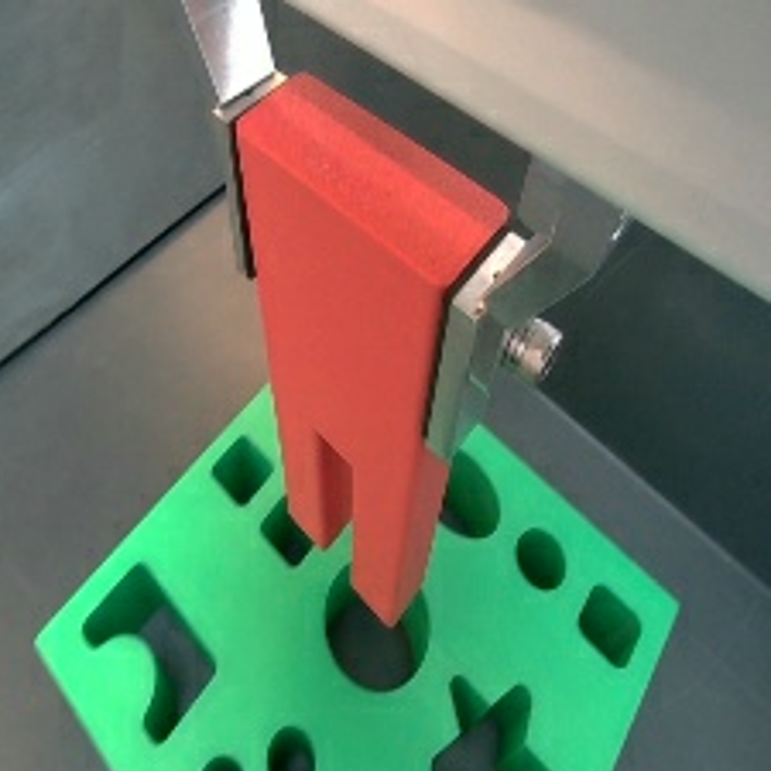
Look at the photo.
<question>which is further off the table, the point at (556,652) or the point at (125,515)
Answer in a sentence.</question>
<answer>It's the point at (556,652).</answer>
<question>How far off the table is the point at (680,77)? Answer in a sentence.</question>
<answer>It's 27.6 cm up.</answer>
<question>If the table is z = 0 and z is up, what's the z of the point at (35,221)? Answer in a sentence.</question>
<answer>It's 4.1 cm up.</answer>
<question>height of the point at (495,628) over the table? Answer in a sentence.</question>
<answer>It's 5.0 cm up.</answer>
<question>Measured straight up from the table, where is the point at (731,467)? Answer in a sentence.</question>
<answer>It's 4.0 cm up.</answer>
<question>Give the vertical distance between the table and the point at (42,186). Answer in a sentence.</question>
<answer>It's 5.1 cm up.</answer>
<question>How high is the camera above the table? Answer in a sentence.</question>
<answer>It's 30.9 cm up.</answer>
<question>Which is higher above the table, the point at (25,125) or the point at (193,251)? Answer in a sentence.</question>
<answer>The point at (25,125) is higher.</answer>
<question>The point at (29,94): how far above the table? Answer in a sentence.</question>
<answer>It's 8.3 cm up.</answer>
